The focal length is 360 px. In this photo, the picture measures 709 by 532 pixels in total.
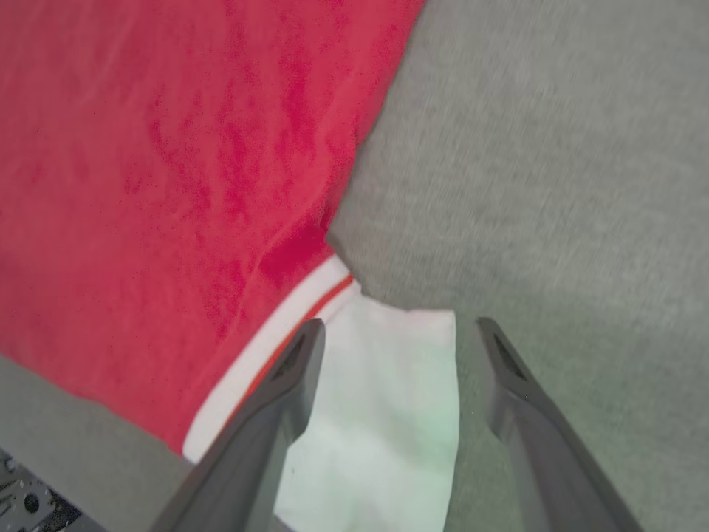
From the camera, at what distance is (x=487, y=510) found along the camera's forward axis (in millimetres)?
137

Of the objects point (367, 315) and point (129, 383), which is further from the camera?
point (129, 383)

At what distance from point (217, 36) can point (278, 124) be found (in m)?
0.059

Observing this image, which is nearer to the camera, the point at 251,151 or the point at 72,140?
the point at 251,151

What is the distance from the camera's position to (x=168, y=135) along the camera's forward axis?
0.610 ft

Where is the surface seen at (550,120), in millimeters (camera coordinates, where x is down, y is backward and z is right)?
(-58, -140, 78)

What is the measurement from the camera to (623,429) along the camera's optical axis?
12.4cm

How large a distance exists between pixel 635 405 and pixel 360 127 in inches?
5.94

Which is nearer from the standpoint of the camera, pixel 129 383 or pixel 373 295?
pixel 373 295

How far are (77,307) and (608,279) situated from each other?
24.2cm

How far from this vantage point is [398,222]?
0.151m

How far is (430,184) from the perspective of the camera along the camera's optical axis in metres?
0.149

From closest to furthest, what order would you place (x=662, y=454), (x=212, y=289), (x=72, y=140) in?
1. (x=662, y=454)
2. (x=212, y=289)
3. (x=72, y=140)

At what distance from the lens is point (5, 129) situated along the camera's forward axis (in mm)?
221

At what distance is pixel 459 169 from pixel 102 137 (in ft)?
0.601

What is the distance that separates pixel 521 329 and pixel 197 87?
184 millimetres

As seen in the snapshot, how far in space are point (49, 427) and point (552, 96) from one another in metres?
0.297

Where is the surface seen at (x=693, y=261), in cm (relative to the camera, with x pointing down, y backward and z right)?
(-0.2, -12.2, 12.5)

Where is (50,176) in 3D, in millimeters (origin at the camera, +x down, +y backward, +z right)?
(-48, -210, -165)

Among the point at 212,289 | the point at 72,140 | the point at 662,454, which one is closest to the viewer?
the point at 662,454

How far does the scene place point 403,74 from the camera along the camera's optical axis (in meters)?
0.158

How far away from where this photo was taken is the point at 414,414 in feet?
0.448

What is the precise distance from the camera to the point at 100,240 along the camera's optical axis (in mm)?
195
